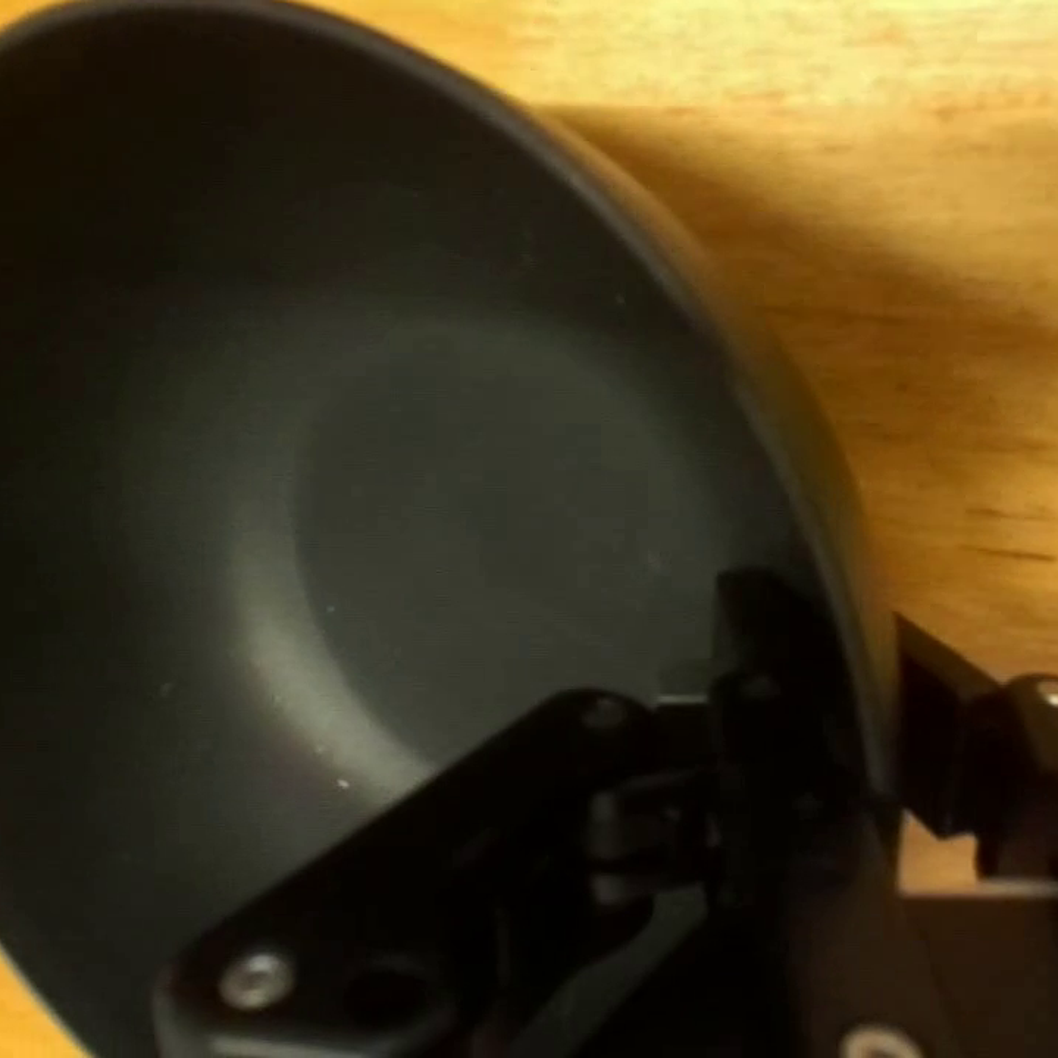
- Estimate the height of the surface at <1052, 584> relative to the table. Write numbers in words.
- Zero centimetres
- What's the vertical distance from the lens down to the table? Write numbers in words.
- Seventeen centimetres
